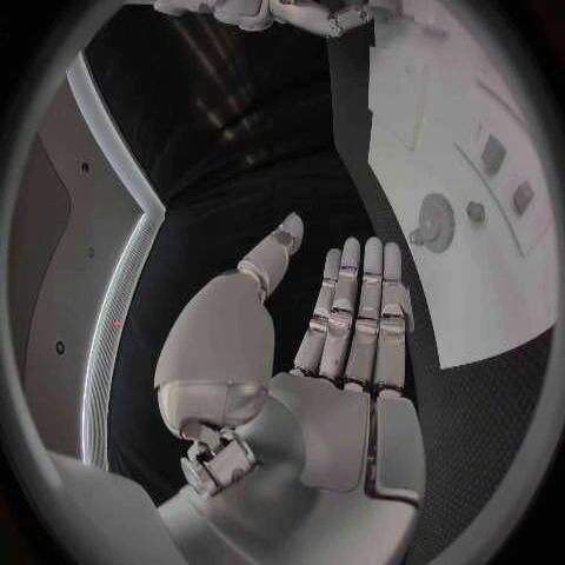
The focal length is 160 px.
In this image, the depth of the spot at pixel column 299, row 170 is roughly 44.4 in.
The range from the camera to the spot at pixel column 172, row 245 is 48.1 in.
Between the spot at pixel column 310, row 105 and the spot at pixel column 215, row 153, the one closer to the camera is the spot at pixel column 310, row 105.
The distance between the lens and the spot at pixel column 245, row 195 is 45.9 in.
The spot at pixel column 241, row 165 appears at a camera distance of 48.8 in.
In camera coordinates, the spot at pixel column 288, row 181 has a depth of 43.3 in.
